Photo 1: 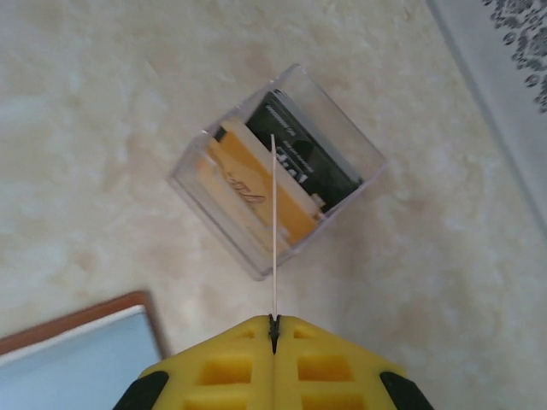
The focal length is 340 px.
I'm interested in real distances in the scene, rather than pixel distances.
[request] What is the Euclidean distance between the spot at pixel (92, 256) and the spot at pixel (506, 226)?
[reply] I get 0.397 m.
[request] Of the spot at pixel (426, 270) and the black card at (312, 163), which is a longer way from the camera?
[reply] The spot at pixel (426, 270) sits farther back.
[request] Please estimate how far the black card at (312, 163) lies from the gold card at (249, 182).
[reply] I get 0.046 m.
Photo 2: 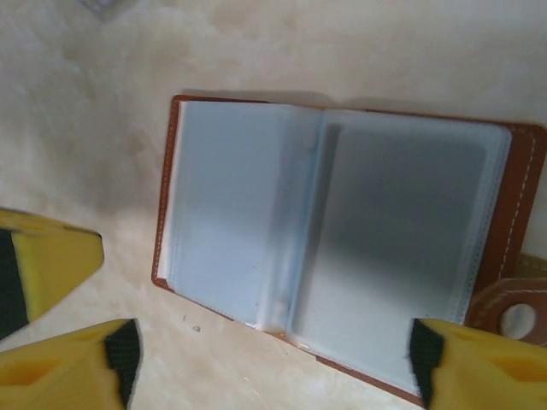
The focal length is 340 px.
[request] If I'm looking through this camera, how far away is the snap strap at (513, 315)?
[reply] 0.105 m.
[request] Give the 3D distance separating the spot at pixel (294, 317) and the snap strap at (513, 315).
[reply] It comes to 0.075 m.
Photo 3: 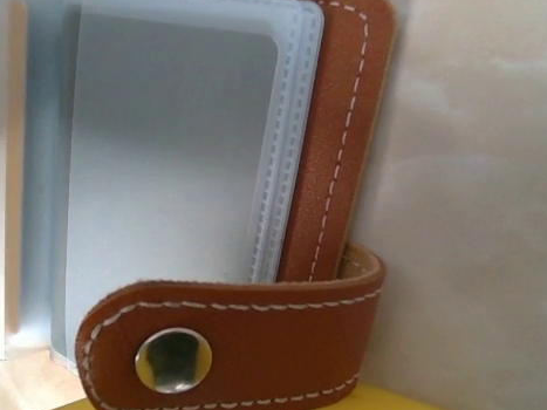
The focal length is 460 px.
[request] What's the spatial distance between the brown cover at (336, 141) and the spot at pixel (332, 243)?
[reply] I'd say 0.017 m.
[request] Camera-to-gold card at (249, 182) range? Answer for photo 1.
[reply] Estimated at 0.229 m.
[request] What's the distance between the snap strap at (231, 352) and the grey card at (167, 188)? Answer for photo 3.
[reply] It's about 0.040 m.
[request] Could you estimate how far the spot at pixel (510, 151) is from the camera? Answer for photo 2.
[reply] Approximately 0.103 m.
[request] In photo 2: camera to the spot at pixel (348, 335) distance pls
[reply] I'd say 0.128 m.
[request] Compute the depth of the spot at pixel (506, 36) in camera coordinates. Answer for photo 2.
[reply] I'd estimate 0.109 m.
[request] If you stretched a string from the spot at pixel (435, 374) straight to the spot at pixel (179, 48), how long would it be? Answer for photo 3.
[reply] Just about 0.073 m.
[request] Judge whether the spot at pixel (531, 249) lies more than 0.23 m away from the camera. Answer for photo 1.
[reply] Yes
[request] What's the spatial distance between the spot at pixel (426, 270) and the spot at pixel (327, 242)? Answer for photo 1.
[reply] Just about 0.101 m.
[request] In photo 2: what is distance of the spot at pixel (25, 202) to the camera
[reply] It's about 0.260 m away.
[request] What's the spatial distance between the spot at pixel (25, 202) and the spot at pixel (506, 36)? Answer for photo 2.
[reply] About 0.313 m, straight-line.
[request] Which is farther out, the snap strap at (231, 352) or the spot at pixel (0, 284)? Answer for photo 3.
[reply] The spot at pixel (0, 284) is farther.
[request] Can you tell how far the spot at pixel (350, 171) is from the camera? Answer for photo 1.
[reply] The spot at pixel (350, 171) sits about 0.228 m away.
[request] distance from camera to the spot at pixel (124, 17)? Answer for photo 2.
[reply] Close to 0.196 m.
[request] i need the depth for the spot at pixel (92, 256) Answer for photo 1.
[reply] 0.223 m from the camera.
